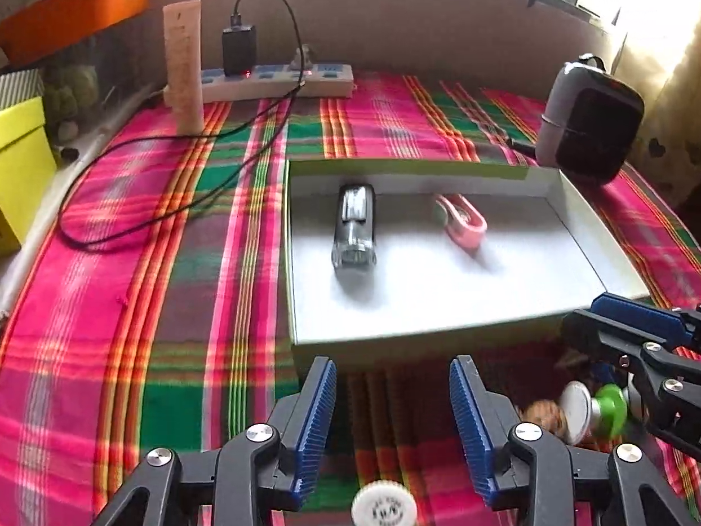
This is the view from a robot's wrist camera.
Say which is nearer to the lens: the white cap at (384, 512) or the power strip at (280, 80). the white cap
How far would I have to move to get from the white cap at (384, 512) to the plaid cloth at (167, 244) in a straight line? ~21.4 centimeters
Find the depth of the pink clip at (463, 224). ~23.4 centimeters
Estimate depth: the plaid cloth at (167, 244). ~20.7 centimeters
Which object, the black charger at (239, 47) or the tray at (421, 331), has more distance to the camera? the black charger
